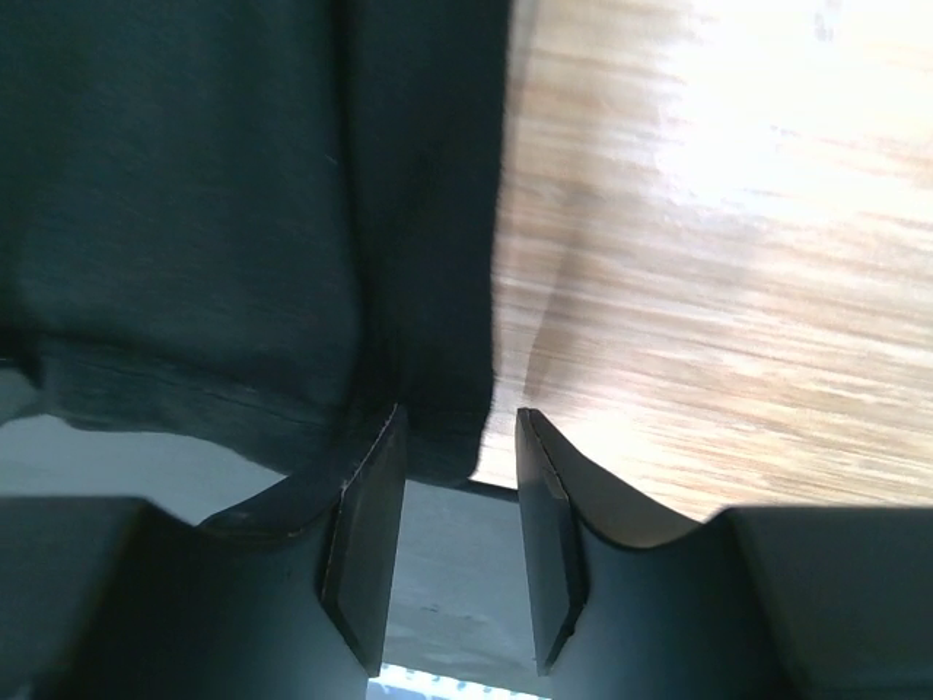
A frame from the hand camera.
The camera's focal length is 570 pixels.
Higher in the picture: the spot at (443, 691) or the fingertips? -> the fingertips
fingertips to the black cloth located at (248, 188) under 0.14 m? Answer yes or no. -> yes
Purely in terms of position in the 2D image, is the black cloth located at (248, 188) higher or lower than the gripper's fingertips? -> higher
